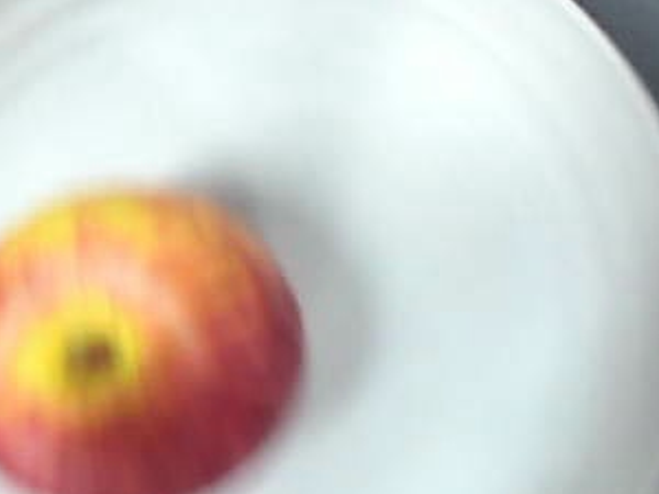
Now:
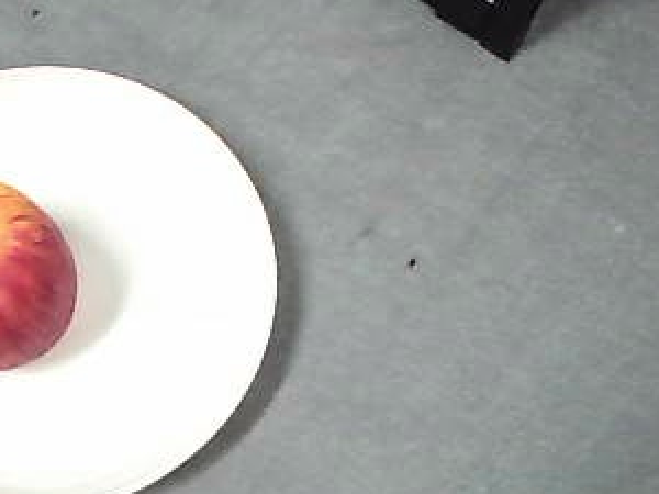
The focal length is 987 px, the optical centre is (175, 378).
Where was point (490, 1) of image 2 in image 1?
out of view
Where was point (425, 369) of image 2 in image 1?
out of view
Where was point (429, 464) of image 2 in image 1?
out of view
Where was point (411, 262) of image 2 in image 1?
out of view
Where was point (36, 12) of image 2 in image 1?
out of view
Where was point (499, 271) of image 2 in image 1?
out of view
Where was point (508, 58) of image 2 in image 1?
out of view
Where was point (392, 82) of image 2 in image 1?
out of view
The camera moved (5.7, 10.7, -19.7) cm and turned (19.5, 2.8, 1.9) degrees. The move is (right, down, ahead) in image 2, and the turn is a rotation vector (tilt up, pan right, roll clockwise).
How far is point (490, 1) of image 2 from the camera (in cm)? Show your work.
In image 1: out of view, so can't triangulate
Estimated depth ≈ 43.7 cm
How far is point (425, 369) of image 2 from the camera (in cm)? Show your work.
In image 1: out of view, so can't triangulate
Estimated depth ≈ 42.0 cm
